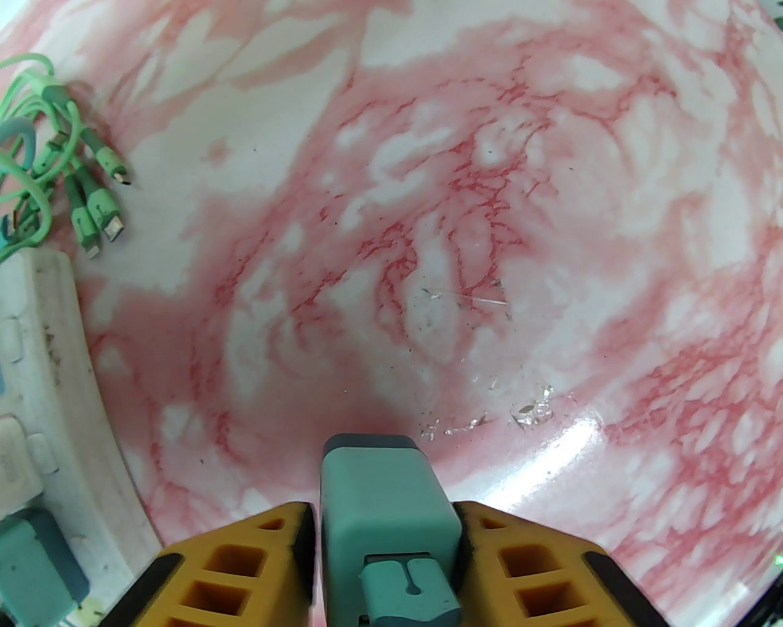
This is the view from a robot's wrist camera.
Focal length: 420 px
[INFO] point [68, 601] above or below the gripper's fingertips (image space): Below.
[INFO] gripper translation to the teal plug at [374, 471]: Right 0.004 m, up 0.013 m and forward 0.000 m.
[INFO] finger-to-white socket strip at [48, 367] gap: 0.110 m.
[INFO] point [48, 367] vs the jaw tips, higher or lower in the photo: Higher.
